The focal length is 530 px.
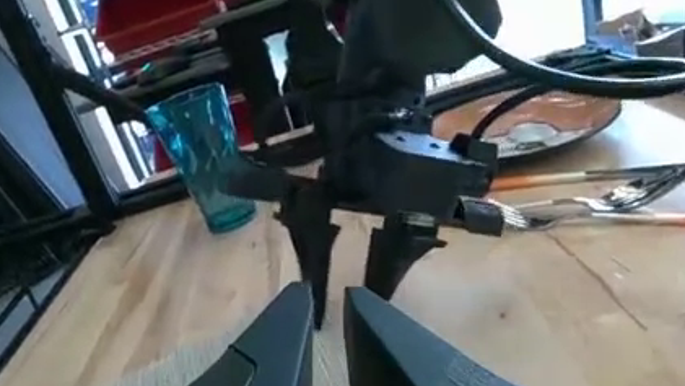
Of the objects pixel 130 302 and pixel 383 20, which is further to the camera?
pixel 130 302

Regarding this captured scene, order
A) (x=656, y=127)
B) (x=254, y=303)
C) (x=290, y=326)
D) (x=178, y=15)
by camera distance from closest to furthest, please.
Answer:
(x=290, y=326), (x=254, y=303), (x=656, y=127), (x=178, y=15)

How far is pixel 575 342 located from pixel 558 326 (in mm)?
17

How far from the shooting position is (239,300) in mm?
452

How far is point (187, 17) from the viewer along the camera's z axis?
201.7 centimetres

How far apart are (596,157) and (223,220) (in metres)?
0.390

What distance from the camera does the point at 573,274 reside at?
374 millimetres

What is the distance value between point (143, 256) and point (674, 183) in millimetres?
523

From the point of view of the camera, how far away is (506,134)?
62.3 centimetres

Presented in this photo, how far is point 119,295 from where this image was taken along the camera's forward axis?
0.523 metres

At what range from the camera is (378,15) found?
0.871ft

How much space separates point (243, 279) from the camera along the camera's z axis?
485mm

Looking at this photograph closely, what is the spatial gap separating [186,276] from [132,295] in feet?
0.192

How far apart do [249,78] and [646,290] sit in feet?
2.862

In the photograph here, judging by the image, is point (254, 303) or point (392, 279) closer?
point (392, 279)

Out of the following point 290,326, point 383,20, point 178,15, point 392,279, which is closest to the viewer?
point 290,326

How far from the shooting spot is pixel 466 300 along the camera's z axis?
1.230ft

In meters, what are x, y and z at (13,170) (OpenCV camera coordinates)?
(-1.427, -0.102, 2.135)

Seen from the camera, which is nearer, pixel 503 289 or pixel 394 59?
pixel 394 59

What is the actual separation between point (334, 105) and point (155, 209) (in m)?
0.502

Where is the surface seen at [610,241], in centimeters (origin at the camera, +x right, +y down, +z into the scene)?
(18.9, 3.5, 39.7)

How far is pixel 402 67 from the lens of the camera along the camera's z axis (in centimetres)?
27.3

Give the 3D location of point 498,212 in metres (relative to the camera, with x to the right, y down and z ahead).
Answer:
(0.100, 0.013, 0.358)
